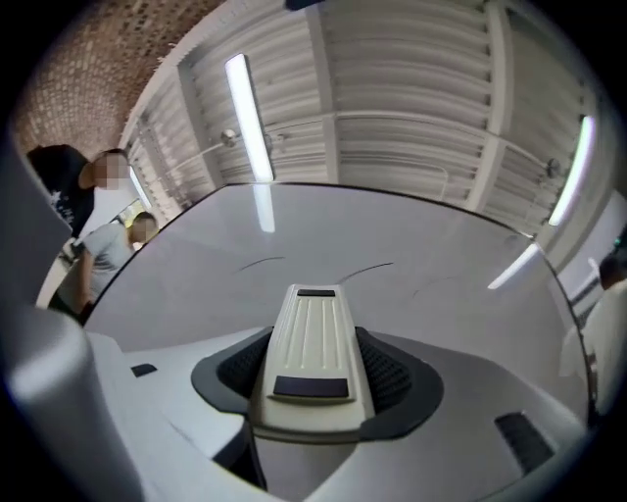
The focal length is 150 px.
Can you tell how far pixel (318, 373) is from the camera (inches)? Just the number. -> 2.6
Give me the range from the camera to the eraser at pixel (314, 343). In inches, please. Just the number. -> 3.2
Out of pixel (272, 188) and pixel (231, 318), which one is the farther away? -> pixel (272, 188)
